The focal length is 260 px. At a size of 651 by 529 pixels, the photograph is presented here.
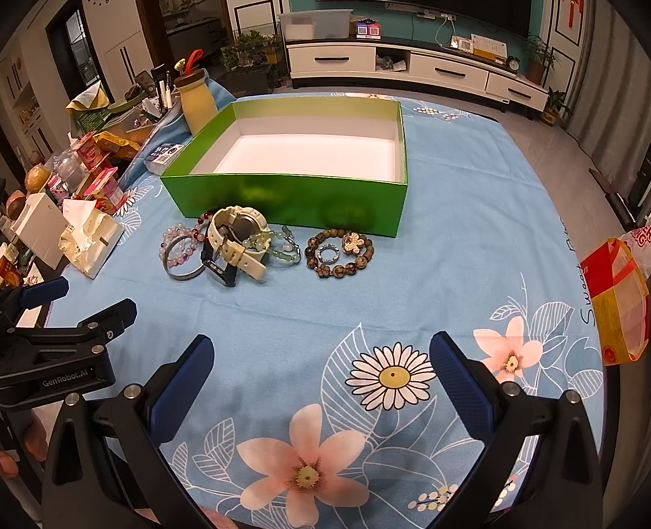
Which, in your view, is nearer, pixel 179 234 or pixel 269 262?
pixel 269 262

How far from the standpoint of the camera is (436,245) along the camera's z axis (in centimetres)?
26.2

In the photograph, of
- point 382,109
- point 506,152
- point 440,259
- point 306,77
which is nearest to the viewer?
point 440,259

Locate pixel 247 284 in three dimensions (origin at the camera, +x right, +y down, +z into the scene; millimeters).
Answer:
(-78, 20, 250)

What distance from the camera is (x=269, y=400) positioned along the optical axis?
0.619 ft

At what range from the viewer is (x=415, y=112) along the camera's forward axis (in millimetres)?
437

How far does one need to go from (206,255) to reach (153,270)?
95 mm

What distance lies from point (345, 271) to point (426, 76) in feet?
6.095

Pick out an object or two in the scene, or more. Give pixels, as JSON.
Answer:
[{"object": "brown bead bracelet", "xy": [339, 255]}, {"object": "orange bag", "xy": [616, 299]}]

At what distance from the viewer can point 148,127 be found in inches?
15.44

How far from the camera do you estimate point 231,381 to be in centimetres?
19.8

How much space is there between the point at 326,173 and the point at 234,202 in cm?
13.2

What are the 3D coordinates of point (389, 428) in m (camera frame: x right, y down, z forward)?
(0.051, 0.130, 0.170)

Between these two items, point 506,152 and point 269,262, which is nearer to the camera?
point 269,262

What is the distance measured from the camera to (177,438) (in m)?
0.165

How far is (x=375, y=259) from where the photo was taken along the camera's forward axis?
257 mm

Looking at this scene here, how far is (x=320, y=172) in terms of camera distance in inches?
13.10

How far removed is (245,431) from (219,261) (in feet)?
0.529
